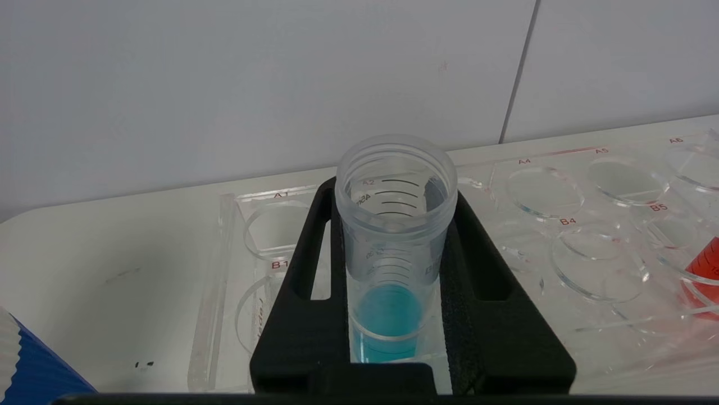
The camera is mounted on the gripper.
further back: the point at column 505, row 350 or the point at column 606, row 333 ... The point at column 606, row 333.
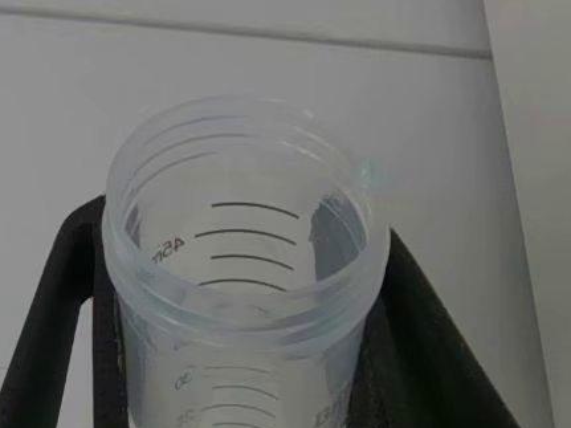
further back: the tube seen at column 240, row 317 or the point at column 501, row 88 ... The point at column 501, row 88.
